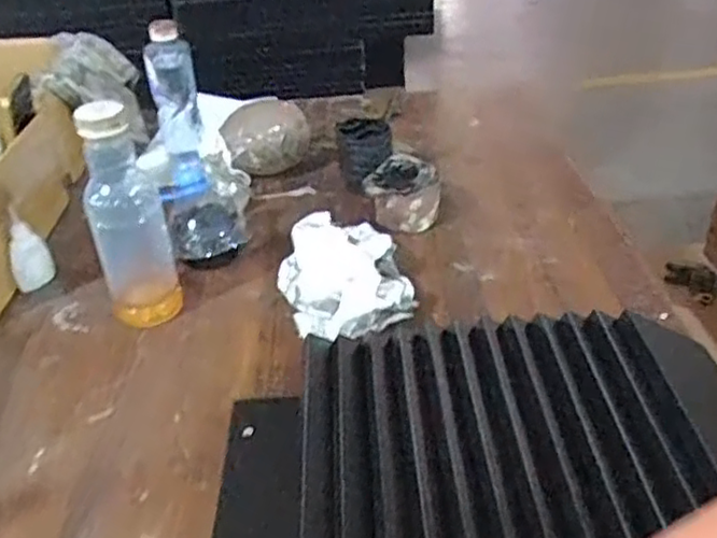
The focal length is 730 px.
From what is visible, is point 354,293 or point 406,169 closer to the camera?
point 354,293

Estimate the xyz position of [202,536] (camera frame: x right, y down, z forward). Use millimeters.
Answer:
(-106, 182, 495)

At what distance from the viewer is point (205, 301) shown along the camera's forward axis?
0.715 metres

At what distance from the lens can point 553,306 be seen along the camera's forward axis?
0.681 m

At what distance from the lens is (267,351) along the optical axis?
64.8 centimetres

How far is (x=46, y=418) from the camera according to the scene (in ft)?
1.920

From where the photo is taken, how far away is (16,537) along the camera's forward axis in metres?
0.495

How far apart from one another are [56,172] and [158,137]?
0.158m

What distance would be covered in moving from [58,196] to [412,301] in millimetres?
465

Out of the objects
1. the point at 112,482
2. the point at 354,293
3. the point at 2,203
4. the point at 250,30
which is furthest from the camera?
the point at 250,30

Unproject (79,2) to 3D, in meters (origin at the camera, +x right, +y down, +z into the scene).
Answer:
(-0.530, -0.505, 1.379)

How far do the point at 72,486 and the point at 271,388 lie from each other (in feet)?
0.547

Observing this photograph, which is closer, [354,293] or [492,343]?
[492,343]

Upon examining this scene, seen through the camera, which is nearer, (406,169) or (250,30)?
(406,169)

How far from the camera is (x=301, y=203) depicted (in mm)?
855

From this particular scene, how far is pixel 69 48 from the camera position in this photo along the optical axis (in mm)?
961

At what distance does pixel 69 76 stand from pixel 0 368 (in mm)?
426

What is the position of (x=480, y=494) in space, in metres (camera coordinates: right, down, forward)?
(0.077, 0.141, 0.456)

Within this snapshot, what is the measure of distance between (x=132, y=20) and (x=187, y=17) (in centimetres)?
12.2

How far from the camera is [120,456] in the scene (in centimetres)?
55.7

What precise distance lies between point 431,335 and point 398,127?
1.625 ft

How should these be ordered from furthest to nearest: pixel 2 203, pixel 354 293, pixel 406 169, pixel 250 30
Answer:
pixel 250 30, pixel 406 169, pixel 2 203, pixel 354 293

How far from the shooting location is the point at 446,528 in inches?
17.42
